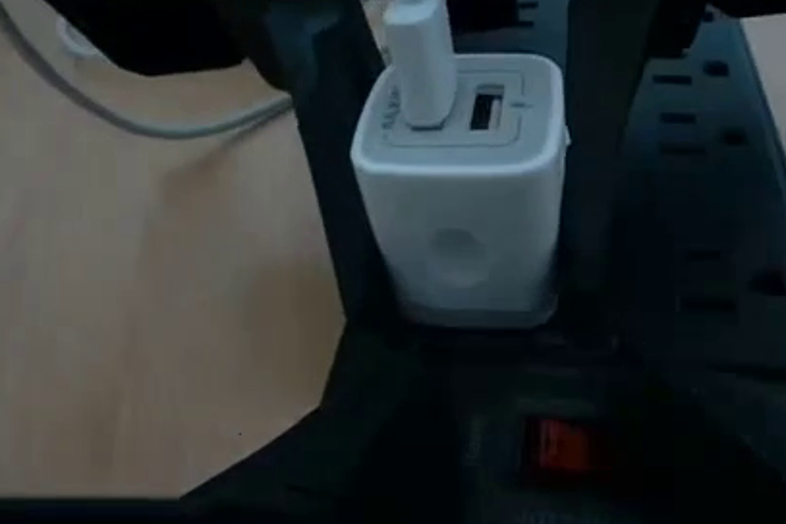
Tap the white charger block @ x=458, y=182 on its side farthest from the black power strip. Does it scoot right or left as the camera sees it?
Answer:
Right
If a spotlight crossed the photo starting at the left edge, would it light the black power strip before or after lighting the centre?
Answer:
After
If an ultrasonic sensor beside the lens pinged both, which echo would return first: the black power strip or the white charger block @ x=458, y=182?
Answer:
The white charger block
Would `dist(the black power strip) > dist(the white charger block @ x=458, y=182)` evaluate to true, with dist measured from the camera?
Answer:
Yes
